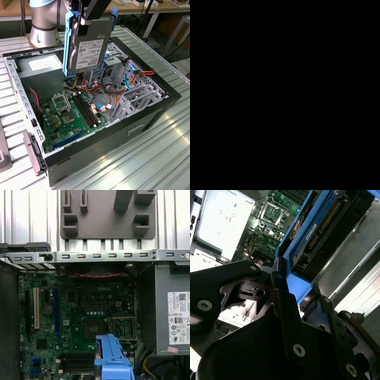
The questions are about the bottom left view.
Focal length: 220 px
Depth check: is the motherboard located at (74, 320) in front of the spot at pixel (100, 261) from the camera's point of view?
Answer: No
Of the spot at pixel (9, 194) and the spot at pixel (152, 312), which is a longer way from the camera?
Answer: The spot at pixel (9, 194)
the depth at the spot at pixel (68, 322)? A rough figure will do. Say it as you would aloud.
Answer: Four hundred fifty-nine millimetres
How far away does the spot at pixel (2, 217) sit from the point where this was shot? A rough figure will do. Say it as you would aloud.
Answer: Five hundred two millimetres
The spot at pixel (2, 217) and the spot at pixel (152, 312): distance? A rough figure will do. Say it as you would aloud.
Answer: Three hundred ninety millimetres
